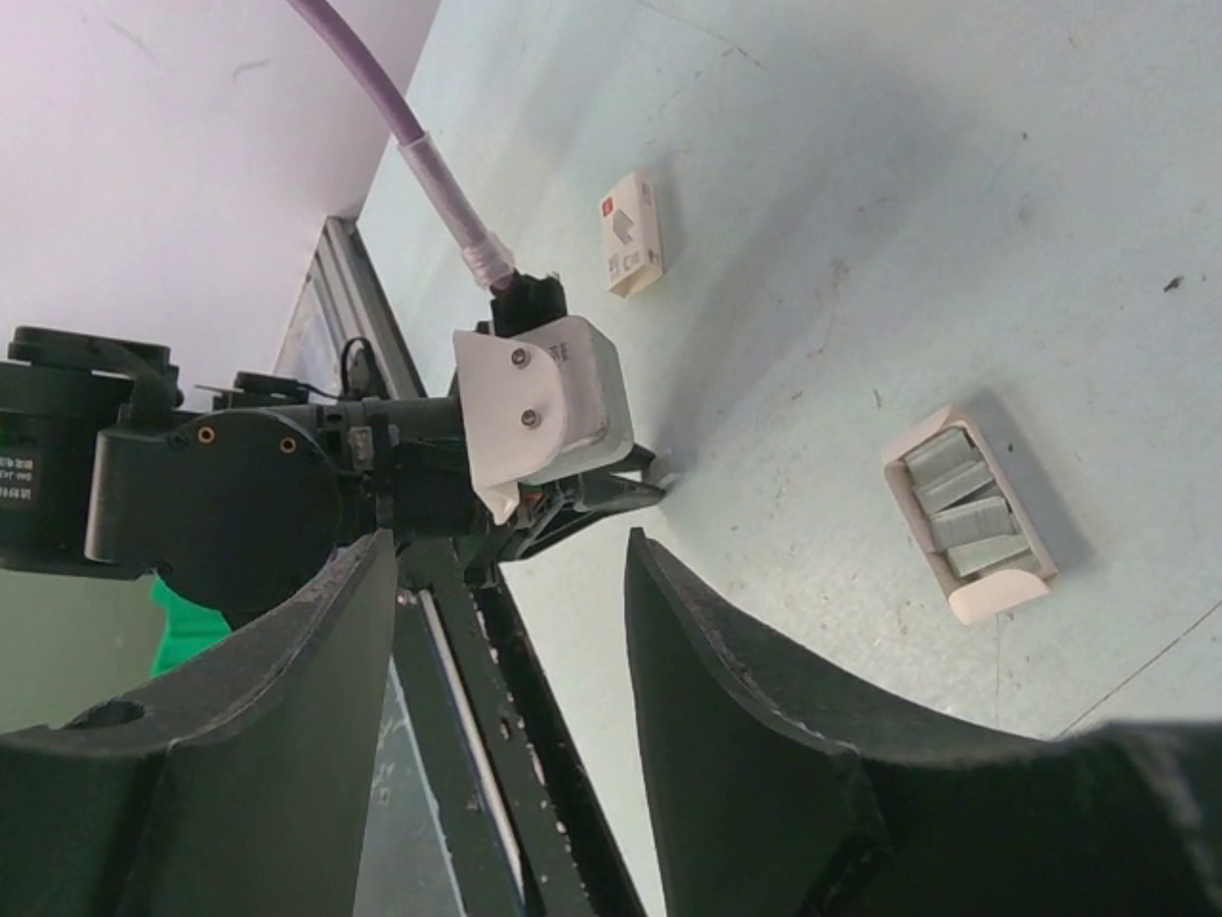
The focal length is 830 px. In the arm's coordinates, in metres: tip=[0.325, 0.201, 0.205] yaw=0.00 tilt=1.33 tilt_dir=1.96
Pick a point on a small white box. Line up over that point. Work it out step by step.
Small white box: pixel (631, 230)
Where the gripper would land: (1006, 589)
Offset right in the image ≈ -0.158 m
Offset up in the image ≈ 0.188 m
Image right, in the arm's axes = (cos(yaw), sin(yaw)) = (cos(0.00), sin(0.00)) = (1.000, 0.000)
Image up, in the arm's axes = (-sin(yaw), cos(yaw)) = (0.000, 1.000)
Move = offset right × image right + offset up × image up = -0.158 × (1.000, 0.000) + 0.188 × (0.000, 1.000) = (-0.158, 0.188) m
Goal = tip + move = (0.325, 0.201) + (-0.158, 0.188) = (0.167, 0.389) m
Distance to move = √((-0.158)² + 0.188²) = 0.246 m
Lined up to begin with (within 0.02 m)? 0.246 ≥ 0.02, so no
